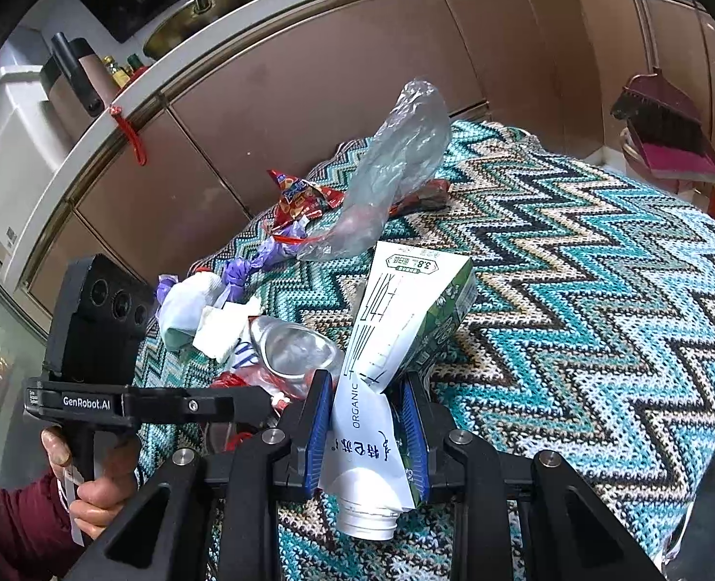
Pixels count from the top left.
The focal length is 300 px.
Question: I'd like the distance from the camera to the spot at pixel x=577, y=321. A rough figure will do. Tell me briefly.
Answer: 14 cm or so.

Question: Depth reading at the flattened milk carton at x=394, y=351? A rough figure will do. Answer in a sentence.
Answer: It's 10 cm away.

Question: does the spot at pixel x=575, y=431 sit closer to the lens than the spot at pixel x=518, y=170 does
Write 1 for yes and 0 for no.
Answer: 1

